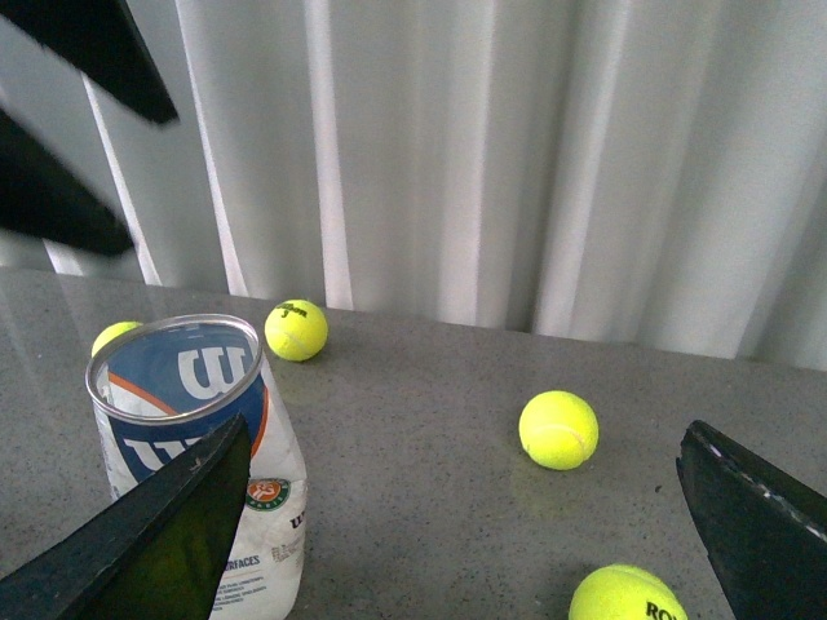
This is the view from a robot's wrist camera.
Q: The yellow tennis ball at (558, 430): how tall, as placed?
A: About 6.3 cm.
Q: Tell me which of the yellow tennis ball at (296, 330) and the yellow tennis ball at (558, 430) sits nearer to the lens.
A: The yellow tennis ball at (558, 430).
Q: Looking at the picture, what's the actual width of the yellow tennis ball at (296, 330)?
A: About 6.8 cm.
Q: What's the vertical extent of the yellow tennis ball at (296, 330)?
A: About 6.3 cm.
